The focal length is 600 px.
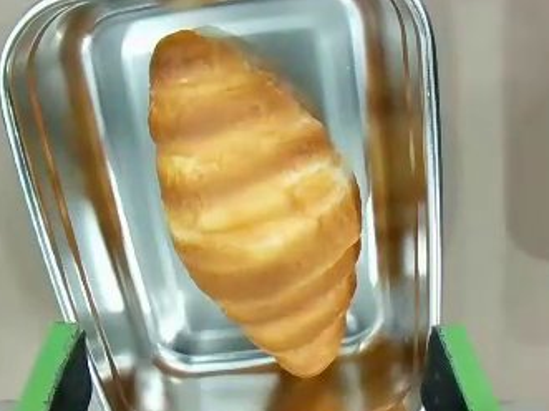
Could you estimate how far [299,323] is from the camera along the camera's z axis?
8.56 inches

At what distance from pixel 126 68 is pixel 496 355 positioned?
219 millimetres

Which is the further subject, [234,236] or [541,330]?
[541,330]

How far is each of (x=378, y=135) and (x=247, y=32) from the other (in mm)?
61

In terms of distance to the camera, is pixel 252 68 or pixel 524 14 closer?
pixel 252 68

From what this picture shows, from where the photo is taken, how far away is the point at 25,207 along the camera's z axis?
0.241 metres

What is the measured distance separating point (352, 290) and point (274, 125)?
0.078 metres

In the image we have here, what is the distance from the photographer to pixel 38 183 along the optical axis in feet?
0.584

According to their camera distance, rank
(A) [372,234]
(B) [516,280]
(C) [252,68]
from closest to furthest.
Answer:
1. (C) [252,68]
2. (A) [372,234]
3. (B) [516,280]

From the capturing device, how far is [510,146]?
23.5 cm

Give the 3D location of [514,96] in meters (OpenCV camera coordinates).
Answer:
(0.097, -0.043, 0.226)

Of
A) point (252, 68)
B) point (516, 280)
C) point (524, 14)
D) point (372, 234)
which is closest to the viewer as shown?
point (252, 68)

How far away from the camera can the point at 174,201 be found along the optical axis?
193mm

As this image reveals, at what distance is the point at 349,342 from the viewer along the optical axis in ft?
0.862

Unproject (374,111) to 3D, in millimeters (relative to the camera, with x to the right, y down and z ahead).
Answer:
(37, -34, 218)

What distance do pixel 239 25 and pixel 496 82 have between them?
10.3cm

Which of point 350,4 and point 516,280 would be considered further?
point 516,280

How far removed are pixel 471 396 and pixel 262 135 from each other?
0.109 meters

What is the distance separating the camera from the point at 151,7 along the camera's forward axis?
0.649ft

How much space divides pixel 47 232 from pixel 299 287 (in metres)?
0.086

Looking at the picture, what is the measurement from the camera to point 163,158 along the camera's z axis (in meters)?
0.192

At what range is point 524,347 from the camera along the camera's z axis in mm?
279

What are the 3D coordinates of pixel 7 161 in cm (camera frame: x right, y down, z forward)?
(-11.1, -1.7, 23.2)
